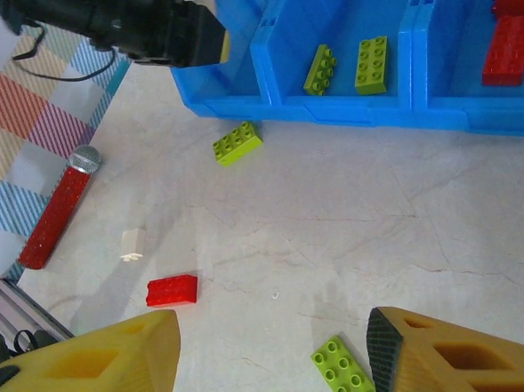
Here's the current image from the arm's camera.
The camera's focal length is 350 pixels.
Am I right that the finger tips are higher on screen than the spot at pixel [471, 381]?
Yes.

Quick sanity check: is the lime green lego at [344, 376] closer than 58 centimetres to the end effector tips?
yes

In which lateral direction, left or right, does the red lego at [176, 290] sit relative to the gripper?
That's left.

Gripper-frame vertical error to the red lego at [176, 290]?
You'd move 21.1 centimetres down.

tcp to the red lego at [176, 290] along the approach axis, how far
25.4 centimetres ahead.

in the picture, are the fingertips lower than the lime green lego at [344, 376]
No.

